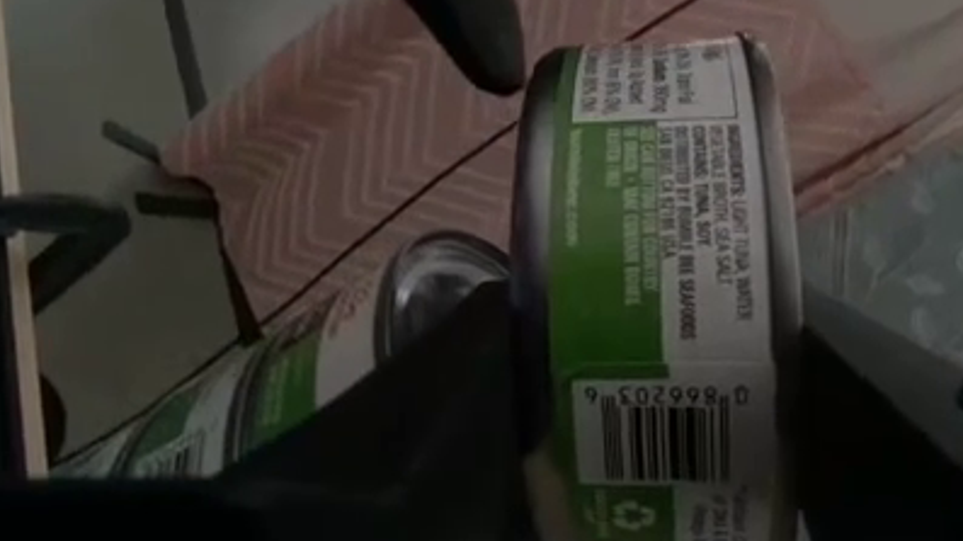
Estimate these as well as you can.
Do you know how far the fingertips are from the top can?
0.7 inches
